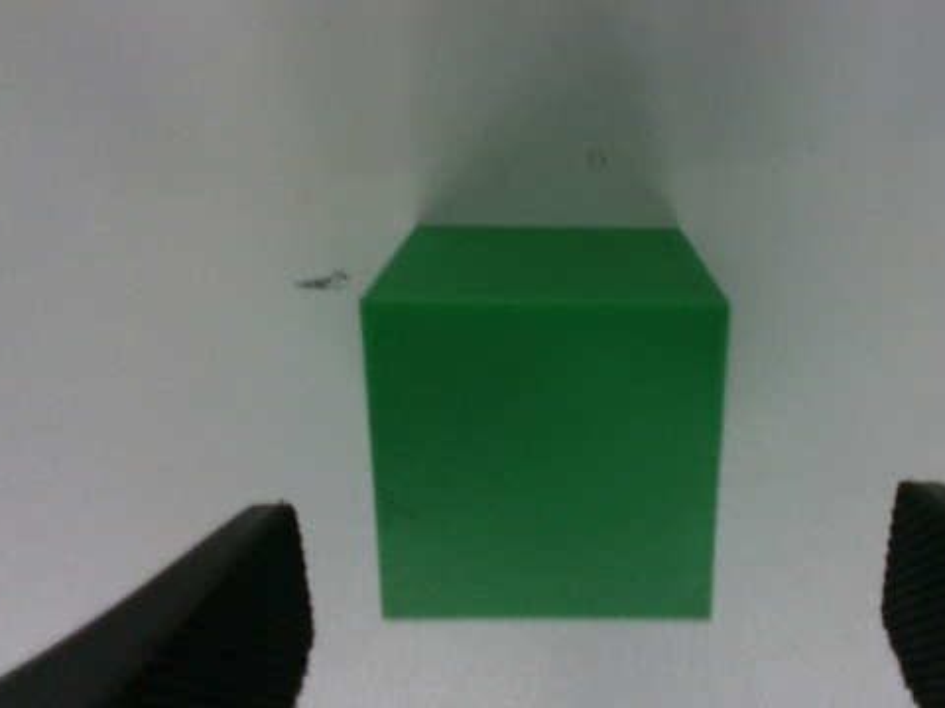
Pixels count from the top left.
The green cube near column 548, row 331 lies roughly 3.7 centimeters from the fingertips.
